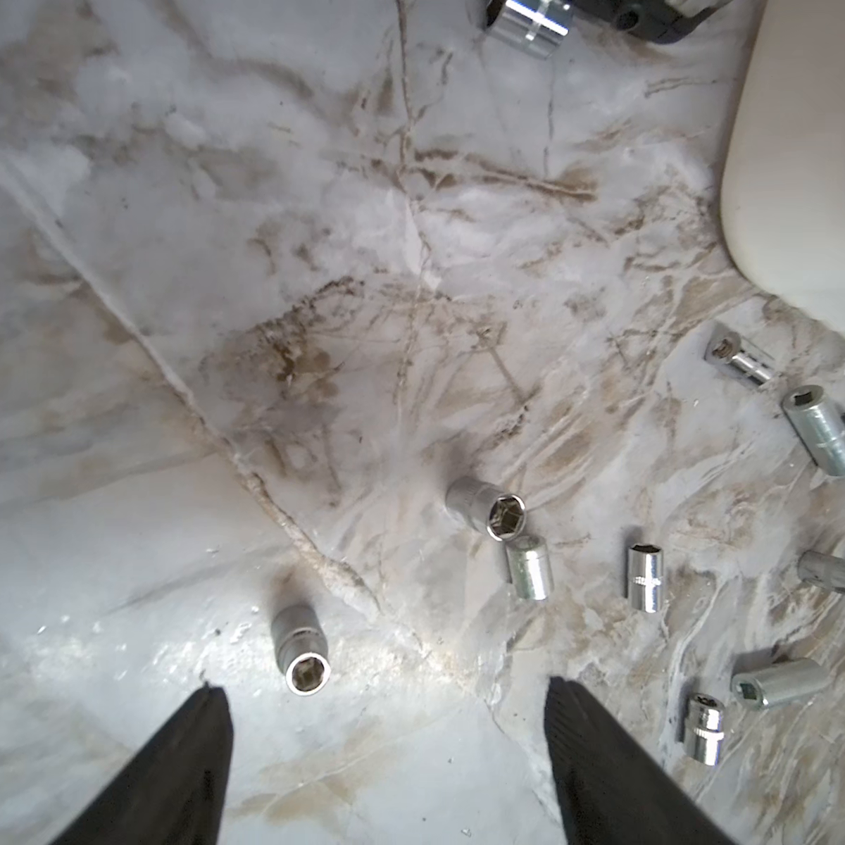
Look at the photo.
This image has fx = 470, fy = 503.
distance from fingertips to the small silver socket seen at 493,512:
7.5 cm
